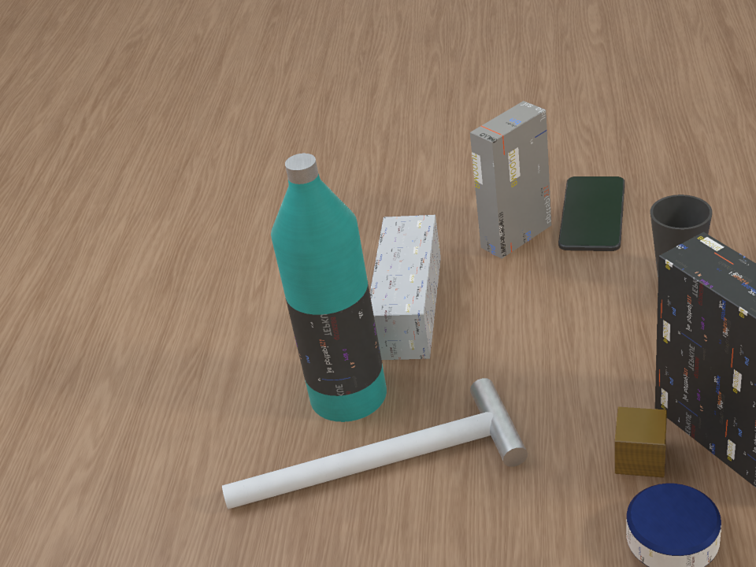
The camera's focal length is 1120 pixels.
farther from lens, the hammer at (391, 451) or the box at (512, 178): the box
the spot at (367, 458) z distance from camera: 1.16 metres
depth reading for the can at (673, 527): 1.03 metres
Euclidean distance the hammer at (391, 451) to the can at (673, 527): 0.29 metres
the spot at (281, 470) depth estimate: 1.16 metres
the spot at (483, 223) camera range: 1.42 metres
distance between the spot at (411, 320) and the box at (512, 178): 0.24 metres
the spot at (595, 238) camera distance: 1.43 metres
